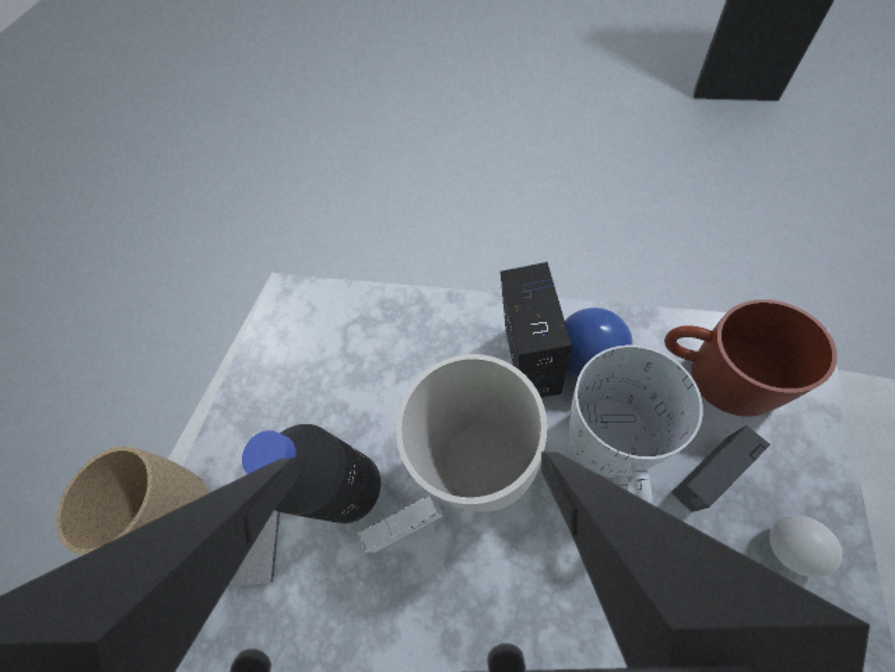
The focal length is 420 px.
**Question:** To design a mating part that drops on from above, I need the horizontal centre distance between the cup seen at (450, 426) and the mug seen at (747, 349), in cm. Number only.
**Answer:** 24.0

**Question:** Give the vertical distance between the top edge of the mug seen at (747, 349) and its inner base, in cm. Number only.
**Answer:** 6.3

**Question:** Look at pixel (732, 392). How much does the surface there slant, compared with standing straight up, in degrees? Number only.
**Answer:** 2

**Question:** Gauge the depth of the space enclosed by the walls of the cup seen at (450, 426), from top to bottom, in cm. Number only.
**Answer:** 12.9

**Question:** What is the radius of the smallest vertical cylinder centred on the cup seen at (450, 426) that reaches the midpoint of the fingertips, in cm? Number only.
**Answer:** 4.8

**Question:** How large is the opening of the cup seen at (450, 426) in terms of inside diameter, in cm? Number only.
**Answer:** 8.9

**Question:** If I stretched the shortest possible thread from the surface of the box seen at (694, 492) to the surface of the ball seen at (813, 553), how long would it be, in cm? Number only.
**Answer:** 3.9

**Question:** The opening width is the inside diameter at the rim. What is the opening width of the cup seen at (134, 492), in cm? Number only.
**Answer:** 7.5

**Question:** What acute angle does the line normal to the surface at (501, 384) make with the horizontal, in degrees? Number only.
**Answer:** 2

